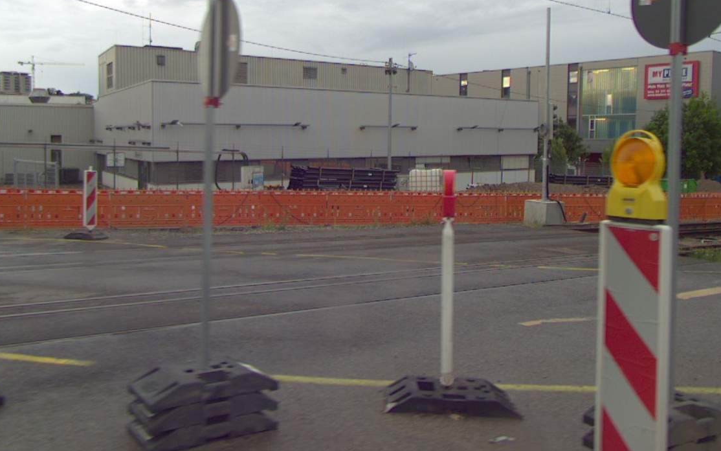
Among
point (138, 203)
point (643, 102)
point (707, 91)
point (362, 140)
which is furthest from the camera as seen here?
point (643, 102)

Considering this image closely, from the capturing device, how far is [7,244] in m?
9.97

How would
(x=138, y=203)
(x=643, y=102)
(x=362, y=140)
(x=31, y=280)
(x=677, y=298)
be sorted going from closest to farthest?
(x=31, y=280)
(x=677, y=298)
(x=138, y=203)
(x=362, y=140)
(x=643, y=102)

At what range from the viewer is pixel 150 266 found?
28.4 ft

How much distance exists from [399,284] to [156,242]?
4970 mm

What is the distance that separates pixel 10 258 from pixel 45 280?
205cm

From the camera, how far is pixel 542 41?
2070 cm

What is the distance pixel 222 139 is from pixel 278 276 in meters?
31.1

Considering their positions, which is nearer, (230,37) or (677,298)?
(230,37)

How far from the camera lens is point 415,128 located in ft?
159

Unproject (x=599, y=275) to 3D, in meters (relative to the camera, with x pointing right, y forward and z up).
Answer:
(1.01, 2.90, -0.20)

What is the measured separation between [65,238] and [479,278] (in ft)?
24.3

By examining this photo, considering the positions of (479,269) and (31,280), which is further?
(479,269)

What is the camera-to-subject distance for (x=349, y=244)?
461 inches

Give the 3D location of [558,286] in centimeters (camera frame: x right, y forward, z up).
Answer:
(251, 863, -73)

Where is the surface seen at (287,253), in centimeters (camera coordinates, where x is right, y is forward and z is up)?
(-121, 1037, -43)

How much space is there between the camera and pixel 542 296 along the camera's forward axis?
7937 mm

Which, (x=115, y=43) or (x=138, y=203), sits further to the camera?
(x=115, y=43)

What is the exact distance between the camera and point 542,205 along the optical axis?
20912 mm

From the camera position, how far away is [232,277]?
812 centimetres

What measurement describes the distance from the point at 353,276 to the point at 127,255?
3563mm

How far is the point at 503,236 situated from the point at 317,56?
47536 millimetres

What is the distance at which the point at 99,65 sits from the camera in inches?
2006
